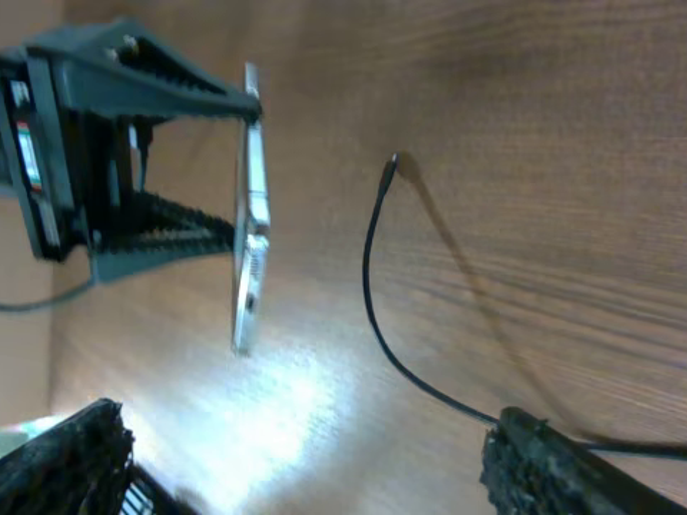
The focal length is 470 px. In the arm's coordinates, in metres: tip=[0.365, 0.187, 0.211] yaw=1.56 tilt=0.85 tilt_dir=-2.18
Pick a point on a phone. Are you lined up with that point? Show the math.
Phone: pixel (254, 219)
Spot straight below the gripper: (588, 322)
Offset right in the image: about -0.054 m
Offset up in the image: about 0.046 m
Image right, in the arm's axes = (cos(yaw), sin(yaw)) = (cos(1.56), sin(1.56)) = (0.011, 1.000)
Image up, in the arm's axes = (-sin(yaw), cos(yaw)) = (-1.000, 0.011)
Move = offset right * image right + offset up * image up = -0.054 * (0.011, 1.000) + 0.046 * (-1.000, 0.011) = (-0.047, -0.053) m
Target = tip + move = (0.365, 0.187) + (-0.047, -0.053) = (0.318, 0.134) m
Length of the move = sqrt((-0.047)^2 + (-0.053)^2) = 0.071 m
Lined up (within 0.02 m)? 0.071 >= 0.02, so no
